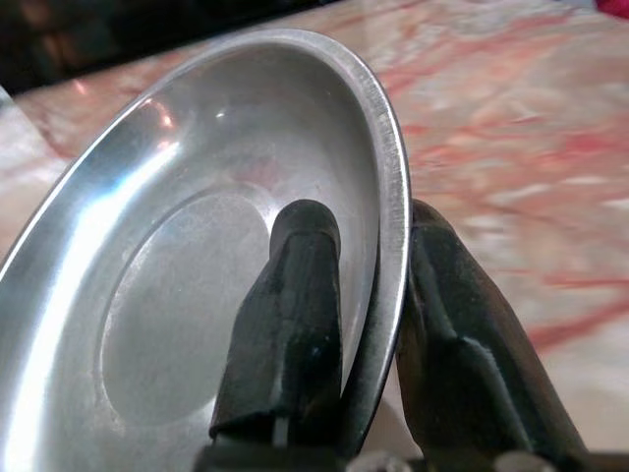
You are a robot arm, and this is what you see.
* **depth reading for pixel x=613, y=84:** 31.8 cm.
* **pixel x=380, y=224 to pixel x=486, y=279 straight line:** 2.0 cm.
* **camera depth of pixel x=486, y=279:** 6.8 cm.
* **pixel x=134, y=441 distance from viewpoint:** 13.3 cm.
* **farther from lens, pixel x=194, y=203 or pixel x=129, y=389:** Pixel x=194, y=203.
